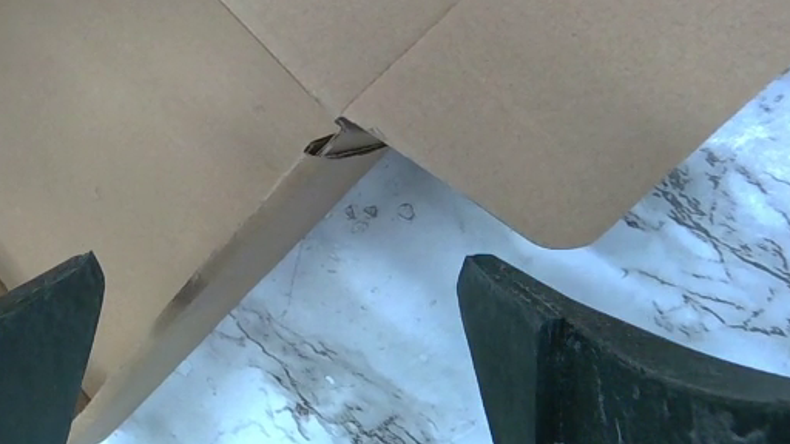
the box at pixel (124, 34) lateral displacement from the jaws - 61 millimeters to the left
the box distance to camera - 231 millimeters
